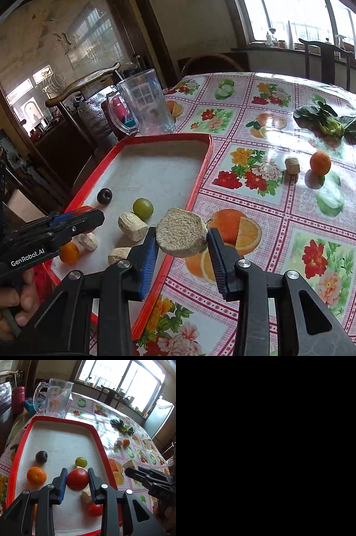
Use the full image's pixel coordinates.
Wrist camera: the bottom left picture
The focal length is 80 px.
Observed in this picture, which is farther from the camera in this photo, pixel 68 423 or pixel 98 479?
pixel 68 423

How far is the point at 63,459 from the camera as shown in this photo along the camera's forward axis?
0.623 ft

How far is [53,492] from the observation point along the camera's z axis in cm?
7.2

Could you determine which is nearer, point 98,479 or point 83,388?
point 98,479

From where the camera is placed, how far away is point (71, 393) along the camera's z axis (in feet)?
1.359

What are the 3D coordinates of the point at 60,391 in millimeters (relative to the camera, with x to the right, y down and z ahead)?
(-77, -174, 202)

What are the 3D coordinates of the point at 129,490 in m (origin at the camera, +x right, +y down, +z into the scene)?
(0.045, 0.044, 0.072)

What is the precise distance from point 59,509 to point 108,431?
14.10 inches

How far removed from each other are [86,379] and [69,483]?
5.853 feet

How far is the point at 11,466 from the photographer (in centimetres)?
9.7

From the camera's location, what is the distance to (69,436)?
24.7cm

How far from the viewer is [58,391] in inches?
7.78

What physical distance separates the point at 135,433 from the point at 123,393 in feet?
4.625

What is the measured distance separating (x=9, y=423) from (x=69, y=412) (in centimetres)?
28.1

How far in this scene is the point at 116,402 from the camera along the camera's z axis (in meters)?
1.391

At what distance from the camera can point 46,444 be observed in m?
0.196

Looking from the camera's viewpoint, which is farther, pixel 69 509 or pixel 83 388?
pixel 83 388
